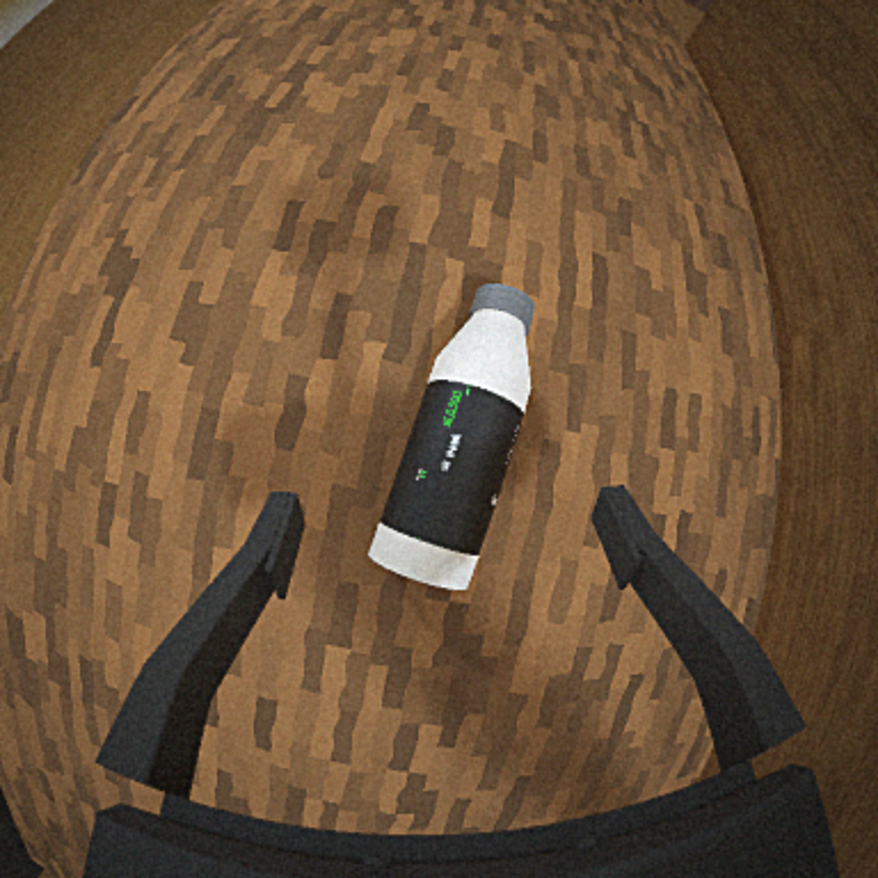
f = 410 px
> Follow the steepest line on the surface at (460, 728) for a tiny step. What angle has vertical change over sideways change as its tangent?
0°.
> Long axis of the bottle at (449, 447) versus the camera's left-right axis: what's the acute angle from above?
71°.
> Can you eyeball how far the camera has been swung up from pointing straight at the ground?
10°.
